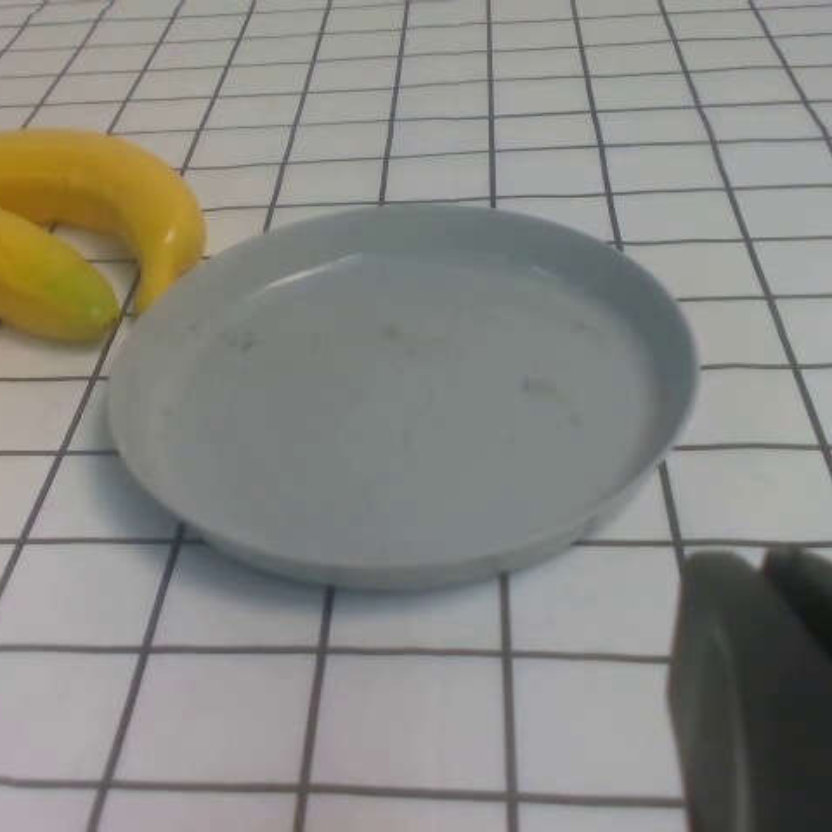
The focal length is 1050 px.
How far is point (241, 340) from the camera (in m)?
0.385
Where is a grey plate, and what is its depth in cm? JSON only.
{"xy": [387, 397], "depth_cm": 35.3}
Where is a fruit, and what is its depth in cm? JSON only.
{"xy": [78, 177], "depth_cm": 42.8}
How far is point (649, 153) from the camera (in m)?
0.465
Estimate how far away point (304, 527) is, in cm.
31.2
